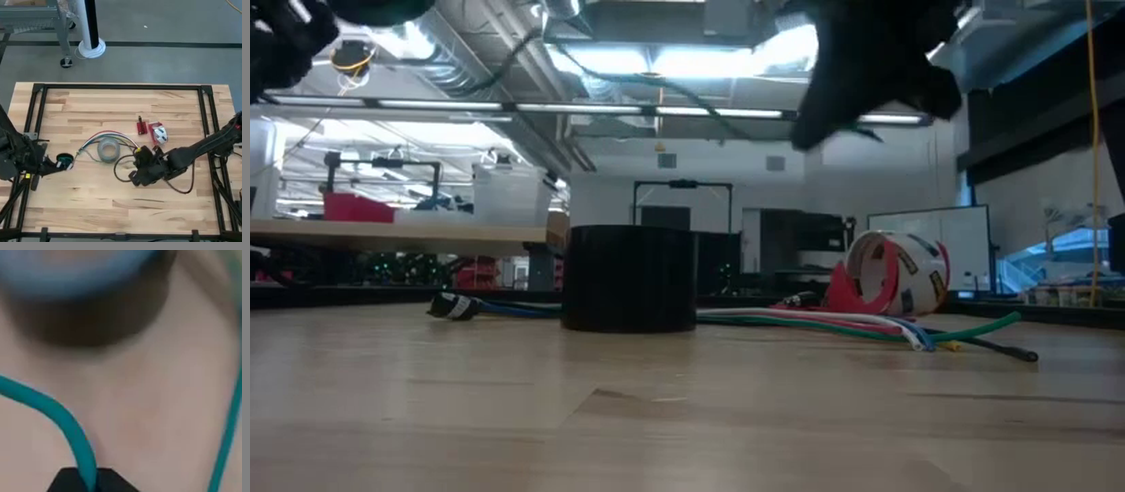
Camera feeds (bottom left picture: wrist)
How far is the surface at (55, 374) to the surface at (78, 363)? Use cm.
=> 1.5 cm
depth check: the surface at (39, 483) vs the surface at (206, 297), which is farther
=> the surface at (206, 297)
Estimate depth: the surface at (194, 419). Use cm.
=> 23.6 cm
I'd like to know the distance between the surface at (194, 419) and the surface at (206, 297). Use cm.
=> 7.3 cm
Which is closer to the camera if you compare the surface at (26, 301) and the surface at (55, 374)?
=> the surface at (26, 301)
